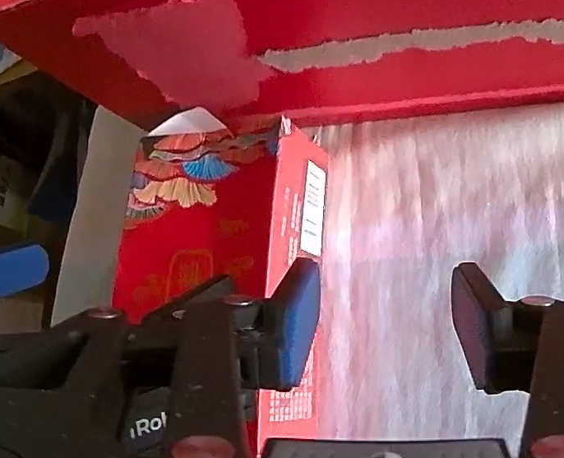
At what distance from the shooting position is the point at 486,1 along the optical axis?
0.146m

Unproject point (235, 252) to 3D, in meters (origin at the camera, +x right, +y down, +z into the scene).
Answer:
(-0.016, 0.008, 0.205)

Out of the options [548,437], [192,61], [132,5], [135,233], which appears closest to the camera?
[548,437]

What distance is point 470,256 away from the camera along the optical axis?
20.7 cm

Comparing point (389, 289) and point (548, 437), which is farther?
point (389, 289)

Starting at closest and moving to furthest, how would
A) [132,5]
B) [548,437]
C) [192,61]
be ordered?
[548,437], [132,5], [192,61]

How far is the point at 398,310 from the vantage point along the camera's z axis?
218 millimetres

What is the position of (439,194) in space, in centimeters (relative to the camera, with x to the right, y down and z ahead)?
(5.7, -1.2, 21.9)

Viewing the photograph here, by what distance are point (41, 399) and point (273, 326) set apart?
0.041m

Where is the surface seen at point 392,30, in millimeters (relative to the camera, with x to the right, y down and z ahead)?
(31, -57, 167)

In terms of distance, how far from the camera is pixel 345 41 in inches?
6.94

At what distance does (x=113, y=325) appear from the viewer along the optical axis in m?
0.089

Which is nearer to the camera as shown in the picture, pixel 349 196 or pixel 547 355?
pixel 547 355

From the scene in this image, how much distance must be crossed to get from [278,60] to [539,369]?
0.146m

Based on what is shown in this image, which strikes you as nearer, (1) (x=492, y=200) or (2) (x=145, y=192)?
(1) (x=492, y=200)

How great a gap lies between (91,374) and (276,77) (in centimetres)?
15.2

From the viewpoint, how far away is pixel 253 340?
9.5 centimetres

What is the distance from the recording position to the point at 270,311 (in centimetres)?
10.1

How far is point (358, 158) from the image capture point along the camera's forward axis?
9.45 inches

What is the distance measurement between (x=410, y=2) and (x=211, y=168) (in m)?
0.099

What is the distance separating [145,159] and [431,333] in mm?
130

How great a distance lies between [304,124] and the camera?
24.9 cm
